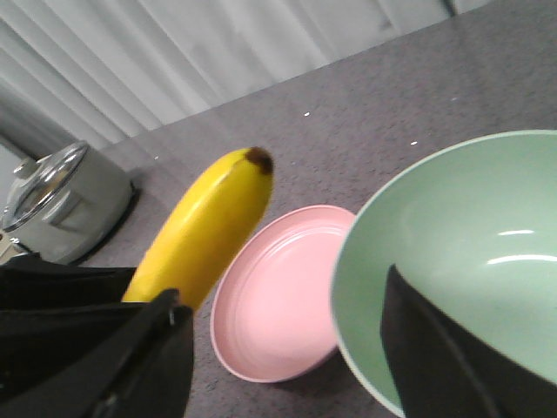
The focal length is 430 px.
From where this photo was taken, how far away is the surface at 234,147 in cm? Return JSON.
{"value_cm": 79}
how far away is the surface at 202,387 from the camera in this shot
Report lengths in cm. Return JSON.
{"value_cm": 44}
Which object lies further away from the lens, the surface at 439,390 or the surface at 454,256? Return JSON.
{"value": "surface at 454,256"}
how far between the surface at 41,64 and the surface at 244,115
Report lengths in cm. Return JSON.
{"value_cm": 64}
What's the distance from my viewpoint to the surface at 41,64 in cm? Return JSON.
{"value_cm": 114}
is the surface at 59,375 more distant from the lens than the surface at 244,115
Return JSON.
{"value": false}
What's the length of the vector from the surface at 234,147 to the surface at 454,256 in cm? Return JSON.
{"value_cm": 52}
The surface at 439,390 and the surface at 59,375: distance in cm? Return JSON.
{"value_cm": 7}
